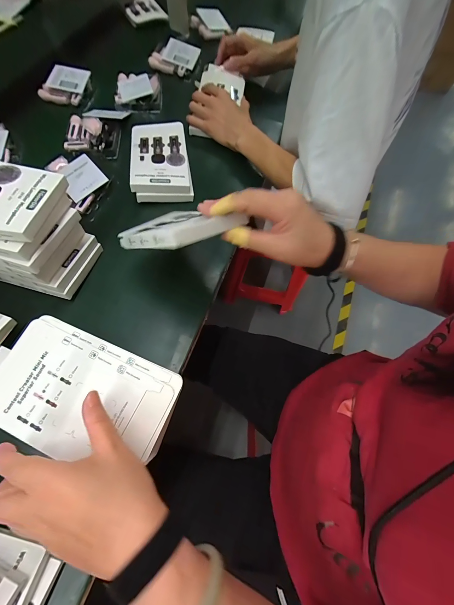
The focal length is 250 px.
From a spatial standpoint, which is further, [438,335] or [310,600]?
[310,600]

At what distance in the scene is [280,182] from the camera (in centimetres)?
45.3

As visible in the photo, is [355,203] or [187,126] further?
[187,126]

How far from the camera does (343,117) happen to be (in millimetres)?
338

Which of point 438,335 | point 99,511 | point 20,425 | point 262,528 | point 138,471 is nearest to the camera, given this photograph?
point 99,511

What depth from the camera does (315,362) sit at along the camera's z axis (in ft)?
1.94

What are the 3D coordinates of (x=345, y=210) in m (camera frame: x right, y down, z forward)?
(0.183, -0.141, 0.391)

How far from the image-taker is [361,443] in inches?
11.38

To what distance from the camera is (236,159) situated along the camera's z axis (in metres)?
0.53

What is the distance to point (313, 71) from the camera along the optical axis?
31.8 cm

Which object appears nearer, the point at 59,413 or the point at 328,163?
the point at 59,413

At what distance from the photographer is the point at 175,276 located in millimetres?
454

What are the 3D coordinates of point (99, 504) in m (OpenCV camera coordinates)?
(-0.098, 0.156, 0.196)

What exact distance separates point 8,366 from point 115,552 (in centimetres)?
23.3

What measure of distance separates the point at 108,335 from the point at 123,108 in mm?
499

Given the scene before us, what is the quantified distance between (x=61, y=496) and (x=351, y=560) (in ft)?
0.98

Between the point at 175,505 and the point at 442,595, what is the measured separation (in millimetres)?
342

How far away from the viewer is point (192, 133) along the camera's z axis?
54.4 centimetres

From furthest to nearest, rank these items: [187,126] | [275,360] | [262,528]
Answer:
[275,360] > [187,126] > [262,528]

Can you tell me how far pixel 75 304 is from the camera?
1.269 ft

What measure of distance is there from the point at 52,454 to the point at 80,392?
6.4 cm

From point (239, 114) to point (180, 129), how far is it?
0.12 m

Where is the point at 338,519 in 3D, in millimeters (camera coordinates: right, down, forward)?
(126, 245, 287)
